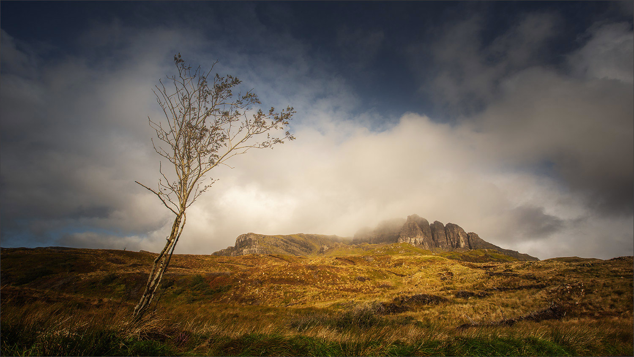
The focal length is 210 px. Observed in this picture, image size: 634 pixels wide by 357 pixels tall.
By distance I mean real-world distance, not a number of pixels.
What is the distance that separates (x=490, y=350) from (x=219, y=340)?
7.43 meters

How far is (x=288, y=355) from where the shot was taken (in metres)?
4.75

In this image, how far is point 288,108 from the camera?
343 inches

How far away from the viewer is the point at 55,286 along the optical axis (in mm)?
29547

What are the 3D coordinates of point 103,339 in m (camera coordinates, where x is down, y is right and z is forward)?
(3.11, -4.13, 4.09)

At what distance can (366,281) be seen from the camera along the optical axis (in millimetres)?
38781

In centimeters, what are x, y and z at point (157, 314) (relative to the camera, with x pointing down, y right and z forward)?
(461, -541, 720)

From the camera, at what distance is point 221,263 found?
178ft

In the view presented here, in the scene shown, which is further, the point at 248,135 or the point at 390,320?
the point at 390,320

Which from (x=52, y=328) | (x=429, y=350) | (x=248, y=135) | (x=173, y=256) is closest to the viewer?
(x=52, y=328)

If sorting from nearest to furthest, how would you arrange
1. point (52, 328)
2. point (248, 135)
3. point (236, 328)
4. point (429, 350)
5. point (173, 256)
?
point (52, 328) < point (429, 350) < point (236, 328) < point (248, 135) < point (173, 256)

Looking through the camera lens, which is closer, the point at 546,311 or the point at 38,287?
the point at 546,311

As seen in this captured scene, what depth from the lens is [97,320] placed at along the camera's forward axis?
569 cm

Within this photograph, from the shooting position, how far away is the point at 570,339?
7.29 m

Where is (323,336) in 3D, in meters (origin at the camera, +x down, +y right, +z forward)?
(4.26, 0.18, 5.72)

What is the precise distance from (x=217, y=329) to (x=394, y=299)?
2181 cm

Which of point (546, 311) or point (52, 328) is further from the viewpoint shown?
point (546, 311)

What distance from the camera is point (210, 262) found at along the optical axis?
53.1 m

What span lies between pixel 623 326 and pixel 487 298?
11072 mm

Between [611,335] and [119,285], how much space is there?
46.8m

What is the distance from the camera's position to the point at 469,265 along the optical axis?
52.1 m

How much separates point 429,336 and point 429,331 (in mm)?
1114

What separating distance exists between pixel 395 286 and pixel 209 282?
1189 inches
